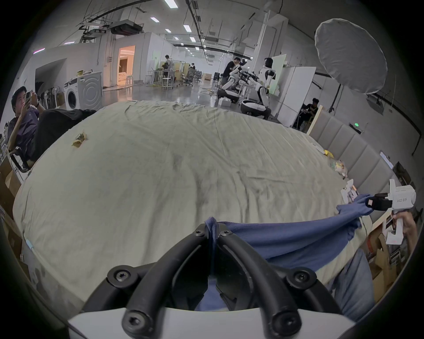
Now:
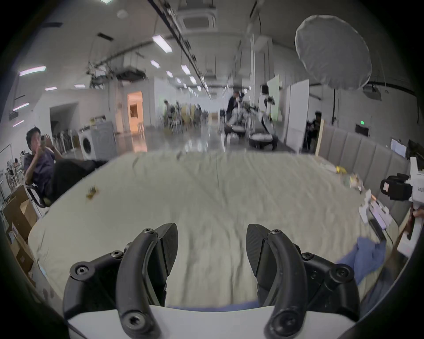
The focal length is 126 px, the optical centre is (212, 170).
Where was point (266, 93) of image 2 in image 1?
[269, 67]
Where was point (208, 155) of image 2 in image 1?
[205, 109]
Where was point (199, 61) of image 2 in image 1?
[203, 23]
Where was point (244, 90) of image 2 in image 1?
[245, 59]
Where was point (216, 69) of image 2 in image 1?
[219, 33]
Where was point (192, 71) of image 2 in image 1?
[194, 30]
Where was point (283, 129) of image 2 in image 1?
[277, 104]
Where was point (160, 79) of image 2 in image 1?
[157, 35]
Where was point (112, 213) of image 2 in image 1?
[104, 156]
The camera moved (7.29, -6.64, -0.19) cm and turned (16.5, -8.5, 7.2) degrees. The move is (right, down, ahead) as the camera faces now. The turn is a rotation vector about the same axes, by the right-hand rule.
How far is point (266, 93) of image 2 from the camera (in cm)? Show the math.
In image 1: (269, 67)
Lens distortion: too large to triangulate
Estimated depth: about 245.9 cm
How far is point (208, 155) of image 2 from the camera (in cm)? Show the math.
In image 1: (205, 109)
Lens distortion: too large to triangulate
Estimated depth: about 93.0 cm
